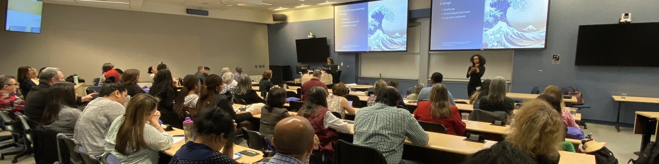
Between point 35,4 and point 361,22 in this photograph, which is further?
point 361,22

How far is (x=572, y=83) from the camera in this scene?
21.0 ft

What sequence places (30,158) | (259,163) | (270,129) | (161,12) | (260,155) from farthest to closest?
(161,12)
(30,158)
(270,129)
(260,155)
(259,163)

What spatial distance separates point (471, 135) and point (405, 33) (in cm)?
598

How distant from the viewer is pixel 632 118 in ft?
19.5

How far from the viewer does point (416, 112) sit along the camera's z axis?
3.34 m

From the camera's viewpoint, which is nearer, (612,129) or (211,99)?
(211,99)

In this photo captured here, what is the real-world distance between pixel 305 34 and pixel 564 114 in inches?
328

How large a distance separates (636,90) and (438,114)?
556 centimetres

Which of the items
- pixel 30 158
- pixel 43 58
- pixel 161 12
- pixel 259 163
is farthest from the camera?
pixel 161 12

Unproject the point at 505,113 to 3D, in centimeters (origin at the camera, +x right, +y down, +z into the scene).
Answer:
(201, 36, 353)

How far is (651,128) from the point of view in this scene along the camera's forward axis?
160 inches

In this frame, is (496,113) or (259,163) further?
(496,113)

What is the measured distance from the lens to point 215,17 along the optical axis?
10000mm

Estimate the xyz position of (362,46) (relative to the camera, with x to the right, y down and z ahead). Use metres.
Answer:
(0.98, -1.07, 9.15)

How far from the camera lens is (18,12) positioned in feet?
18.9

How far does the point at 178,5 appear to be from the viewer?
9000 mm

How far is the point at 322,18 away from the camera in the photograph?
33.4ft

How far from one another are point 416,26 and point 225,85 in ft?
18.0

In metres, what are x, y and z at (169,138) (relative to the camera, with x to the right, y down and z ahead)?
(-1.20, 0.43, 2.33)

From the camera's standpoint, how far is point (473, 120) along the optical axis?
3689mm

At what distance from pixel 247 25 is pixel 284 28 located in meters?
1.35

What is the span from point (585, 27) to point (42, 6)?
11.2m
